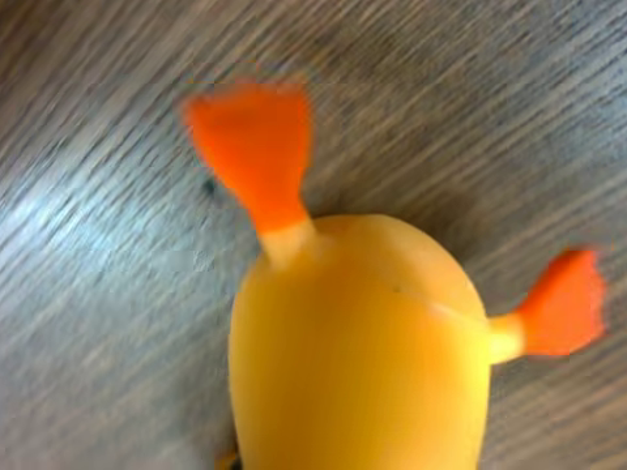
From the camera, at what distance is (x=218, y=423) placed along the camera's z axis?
0.360ft

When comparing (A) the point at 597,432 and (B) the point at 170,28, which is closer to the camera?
(B) the point at 170,28

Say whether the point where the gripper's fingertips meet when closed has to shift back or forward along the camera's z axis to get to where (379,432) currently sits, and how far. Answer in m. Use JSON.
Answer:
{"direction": "back", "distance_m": 0.049}

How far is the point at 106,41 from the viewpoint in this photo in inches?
2.87

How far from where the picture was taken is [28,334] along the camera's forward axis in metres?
0.101

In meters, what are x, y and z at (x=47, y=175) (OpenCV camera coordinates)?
(-0.051, -0.011, 0.084)

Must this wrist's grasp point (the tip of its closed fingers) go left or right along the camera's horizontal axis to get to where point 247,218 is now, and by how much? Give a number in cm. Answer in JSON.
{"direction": "left", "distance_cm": 1.8}

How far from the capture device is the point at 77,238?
89 mm

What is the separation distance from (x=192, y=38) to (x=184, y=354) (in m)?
0.068

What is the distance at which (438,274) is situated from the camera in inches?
2.36

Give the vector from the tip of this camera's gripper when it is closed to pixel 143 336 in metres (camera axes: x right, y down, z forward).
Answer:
(-0.044, -0.011, 0.004)

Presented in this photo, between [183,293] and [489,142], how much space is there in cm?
6.9

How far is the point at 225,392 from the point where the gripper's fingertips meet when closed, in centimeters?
2.8

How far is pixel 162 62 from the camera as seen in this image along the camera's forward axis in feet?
0.242

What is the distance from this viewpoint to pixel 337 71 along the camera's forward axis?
0.072 meters

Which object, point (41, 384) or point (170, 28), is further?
point (41, 384)

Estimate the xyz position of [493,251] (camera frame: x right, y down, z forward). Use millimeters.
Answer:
(37, 3, 84)

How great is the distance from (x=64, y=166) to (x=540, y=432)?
4.95 inches

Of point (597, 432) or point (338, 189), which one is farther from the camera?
point (597, 432)

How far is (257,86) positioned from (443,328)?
0.166 ft

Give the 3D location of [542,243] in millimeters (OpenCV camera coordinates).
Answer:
(46, 2, 83)

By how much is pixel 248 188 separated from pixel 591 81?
61mm

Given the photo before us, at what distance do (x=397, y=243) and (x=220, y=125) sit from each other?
31mm

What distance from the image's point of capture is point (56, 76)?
7.6cm

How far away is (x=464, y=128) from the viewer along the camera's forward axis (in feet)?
0.245
